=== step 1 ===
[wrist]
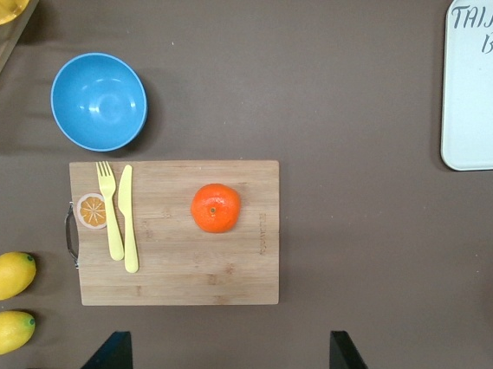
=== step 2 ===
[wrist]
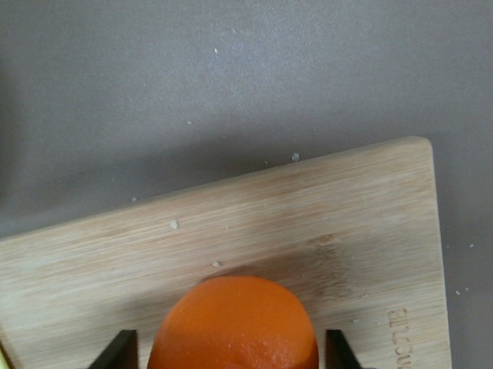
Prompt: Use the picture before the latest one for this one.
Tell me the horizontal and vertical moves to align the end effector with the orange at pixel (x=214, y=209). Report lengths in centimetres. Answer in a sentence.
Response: Jog 4.6 centimeters left and 3.8 centimeters up.

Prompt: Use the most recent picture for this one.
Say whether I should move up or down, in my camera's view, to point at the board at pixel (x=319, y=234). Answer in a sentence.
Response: It's up.

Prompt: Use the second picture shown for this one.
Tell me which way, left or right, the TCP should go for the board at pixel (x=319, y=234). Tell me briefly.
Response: Right, that's it.

